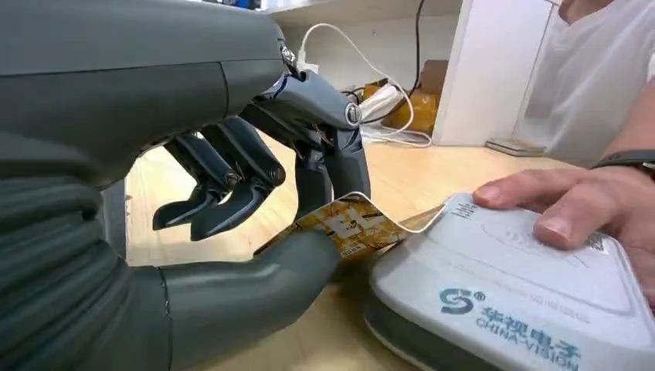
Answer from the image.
distance camera to the surface at (349, 51) (centimeters): 103.1
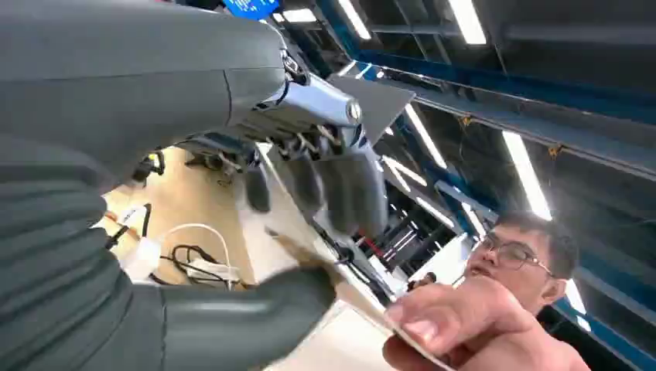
distance camera to the surface at (377, 336) (centimeters): 43.8
